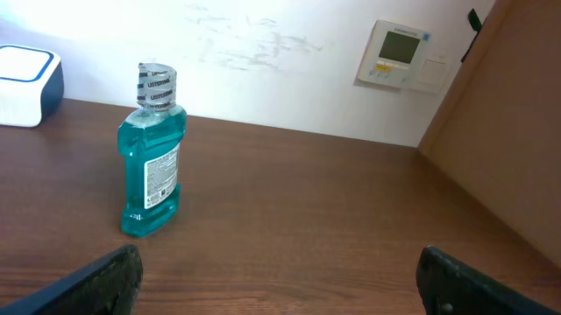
camera range to the surface at (20,38): 48.1 centimeters
camera range to the surface at (186,276): 27.6 centimeters
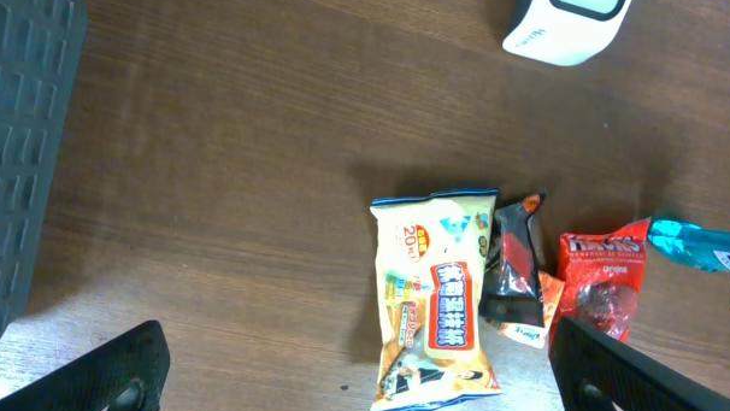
camera range to the surface at (343,334): 40.8 centimeters
camera range to the surface at (69,193): 35.9 centimeters
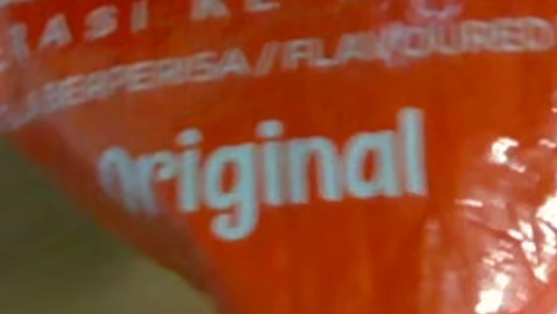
camera range to the surface at (220,188): 8.3 centimeters
camera range to the surface at (468,157): 7.9 centimeters
